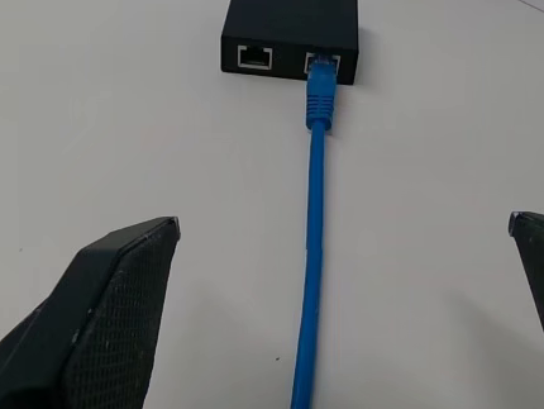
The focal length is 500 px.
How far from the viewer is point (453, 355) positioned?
13.1cm

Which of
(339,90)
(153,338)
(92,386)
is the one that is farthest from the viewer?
(339,90)

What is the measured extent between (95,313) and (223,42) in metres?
0.15

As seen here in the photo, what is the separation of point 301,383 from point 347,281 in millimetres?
34

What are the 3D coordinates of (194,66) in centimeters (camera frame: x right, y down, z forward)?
(-3.3, -5.8, 21.0)

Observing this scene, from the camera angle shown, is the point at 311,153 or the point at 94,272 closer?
the point at 94,272

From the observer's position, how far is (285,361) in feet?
0.43

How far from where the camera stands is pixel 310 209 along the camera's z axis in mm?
159

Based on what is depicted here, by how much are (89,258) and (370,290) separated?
9.0 centimetres

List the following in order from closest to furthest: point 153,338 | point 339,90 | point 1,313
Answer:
point 153,338, point 1,313, point 339,90

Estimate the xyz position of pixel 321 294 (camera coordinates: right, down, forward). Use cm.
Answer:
(1.4, 2.6, 14.3)

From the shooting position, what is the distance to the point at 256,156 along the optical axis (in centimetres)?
17.8

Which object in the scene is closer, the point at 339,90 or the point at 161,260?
the point at 161,260

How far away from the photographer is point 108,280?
7.1 centimetres

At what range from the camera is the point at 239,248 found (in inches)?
5.94

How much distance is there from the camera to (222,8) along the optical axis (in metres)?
0.24

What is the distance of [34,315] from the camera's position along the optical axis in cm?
6.7

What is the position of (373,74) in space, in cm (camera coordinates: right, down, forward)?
(4.5, -5.7, 21.4)

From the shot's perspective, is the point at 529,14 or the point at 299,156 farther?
the point at 529,14

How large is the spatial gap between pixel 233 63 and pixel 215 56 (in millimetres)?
16

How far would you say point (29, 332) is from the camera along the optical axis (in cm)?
6.4

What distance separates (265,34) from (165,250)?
124 millimetres
